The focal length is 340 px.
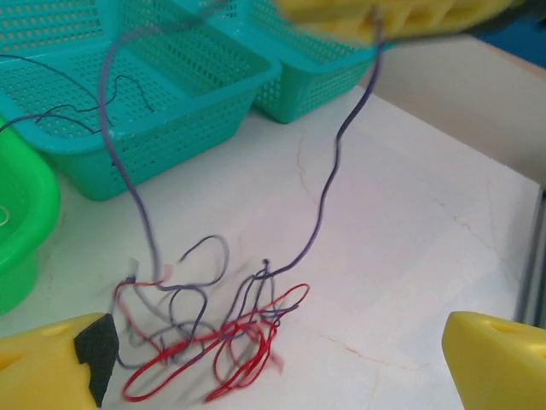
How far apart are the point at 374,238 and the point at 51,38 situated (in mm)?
507

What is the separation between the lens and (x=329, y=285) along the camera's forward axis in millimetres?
320

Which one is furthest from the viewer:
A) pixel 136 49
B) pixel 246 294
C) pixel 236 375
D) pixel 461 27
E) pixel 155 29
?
pixel 136 49

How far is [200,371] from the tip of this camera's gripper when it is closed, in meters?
0.189

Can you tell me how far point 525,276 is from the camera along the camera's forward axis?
1.250ft

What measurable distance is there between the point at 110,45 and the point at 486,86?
0.607 meters

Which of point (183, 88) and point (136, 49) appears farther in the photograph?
point (136, 49)

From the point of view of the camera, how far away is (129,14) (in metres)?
0.486

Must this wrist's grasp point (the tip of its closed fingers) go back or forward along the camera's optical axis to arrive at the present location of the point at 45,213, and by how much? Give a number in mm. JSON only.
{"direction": "forward", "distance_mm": 109}

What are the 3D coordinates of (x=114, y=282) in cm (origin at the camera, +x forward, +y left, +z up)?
(28.0, 13.3, -6.5)

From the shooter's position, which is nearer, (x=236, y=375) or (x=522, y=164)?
(x=236, y=375)

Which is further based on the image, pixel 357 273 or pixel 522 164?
pixel 522 164

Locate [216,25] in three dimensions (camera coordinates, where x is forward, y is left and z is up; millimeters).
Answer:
(405, 70, 218)

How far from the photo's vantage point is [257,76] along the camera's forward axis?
0.345 metres

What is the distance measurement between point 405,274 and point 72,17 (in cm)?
55.6

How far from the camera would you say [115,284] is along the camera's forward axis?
0.279 metres

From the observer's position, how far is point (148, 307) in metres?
0.272

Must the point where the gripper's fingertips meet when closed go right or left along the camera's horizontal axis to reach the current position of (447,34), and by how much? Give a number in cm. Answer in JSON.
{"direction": "right", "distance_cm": 5.5}

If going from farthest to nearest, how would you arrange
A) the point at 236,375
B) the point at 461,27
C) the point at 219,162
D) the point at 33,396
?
the point at 219,162 → the point at 236,375 → the point at 461,27 → the point at 33,396

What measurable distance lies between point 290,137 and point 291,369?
0.298 m

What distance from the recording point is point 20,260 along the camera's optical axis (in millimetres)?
186

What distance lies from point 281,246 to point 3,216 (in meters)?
0.246

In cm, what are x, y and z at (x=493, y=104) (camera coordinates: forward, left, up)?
(55.7, -36.9, 16.7)

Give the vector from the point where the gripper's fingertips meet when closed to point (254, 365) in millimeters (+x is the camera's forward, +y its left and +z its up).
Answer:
(166, 16, -90)

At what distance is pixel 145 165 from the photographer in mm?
326

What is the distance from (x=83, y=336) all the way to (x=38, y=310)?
224 millimetres

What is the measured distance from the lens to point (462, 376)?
0.281ft
